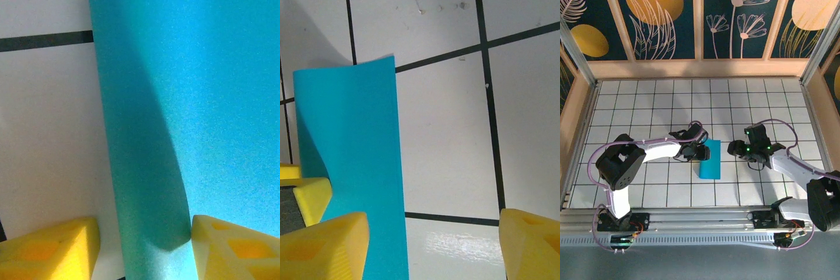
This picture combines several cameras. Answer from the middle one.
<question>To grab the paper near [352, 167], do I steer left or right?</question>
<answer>Left.</answer>
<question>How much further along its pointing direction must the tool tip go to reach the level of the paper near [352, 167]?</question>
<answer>9.3 cm.</answer>
